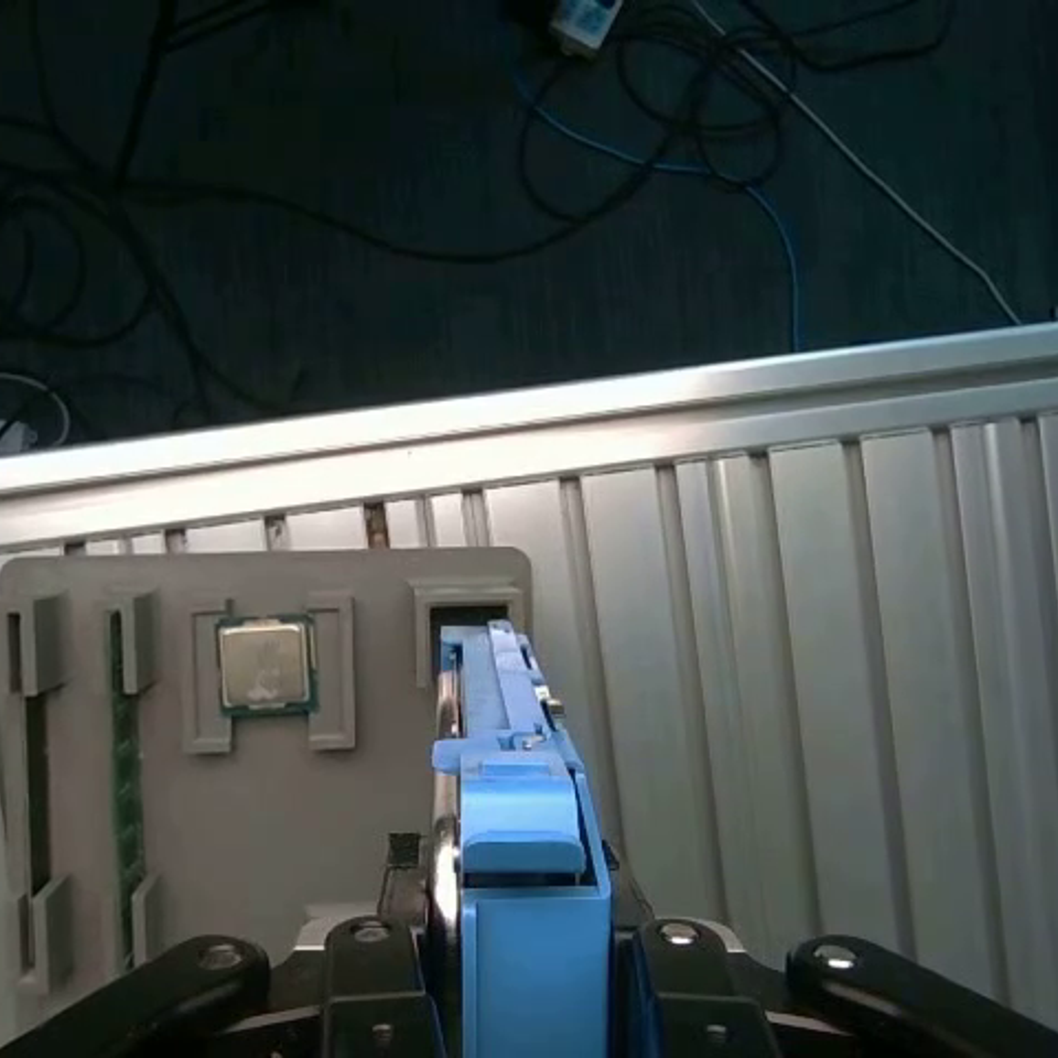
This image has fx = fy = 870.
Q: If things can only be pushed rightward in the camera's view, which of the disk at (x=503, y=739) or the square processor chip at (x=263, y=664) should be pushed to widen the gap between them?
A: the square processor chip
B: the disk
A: B: the disk
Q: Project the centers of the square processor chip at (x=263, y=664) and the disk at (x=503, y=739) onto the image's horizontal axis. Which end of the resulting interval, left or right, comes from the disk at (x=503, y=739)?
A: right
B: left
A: A: right
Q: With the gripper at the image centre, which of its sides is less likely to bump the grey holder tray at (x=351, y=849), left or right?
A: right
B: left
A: A: right
